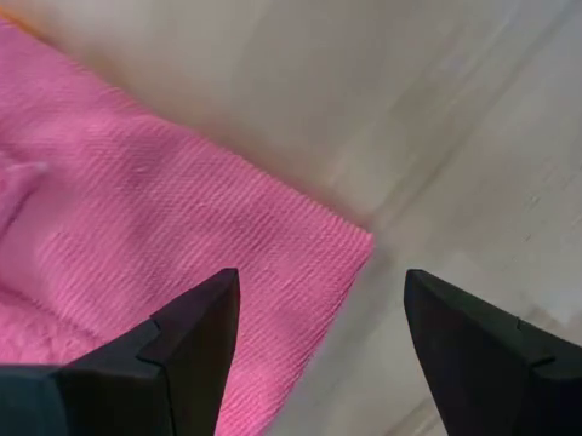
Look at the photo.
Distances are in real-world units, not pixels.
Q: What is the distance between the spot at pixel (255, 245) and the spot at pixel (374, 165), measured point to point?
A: The Euclidean distance from the spot at pixel (255, 245) to the spot at pixel (374, 165) measures 1.8 in.
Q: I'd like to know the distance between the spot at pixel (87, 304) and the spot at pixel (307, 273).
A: From the spot at pixel (87, 304) to the spot at pixel (307, 273) it is 3.1 in.
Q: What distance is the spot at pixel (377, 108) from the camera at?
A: The depth of the spot at pixel (377, 108) is 4.7 in.
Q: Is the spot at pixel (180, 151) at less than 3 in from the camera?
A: No
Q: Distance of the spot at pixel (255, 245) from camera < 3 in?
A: No
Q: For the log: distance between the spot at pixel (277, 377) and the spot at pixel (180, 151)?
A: The distance from the spot at pixel (277, 377) to the spot at pixel (180, 151) is 3.3 in.
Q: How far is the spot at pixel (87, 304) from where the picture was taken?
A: The camera sees the spot at pixel (87, 304) at a depth of 5.5 in.
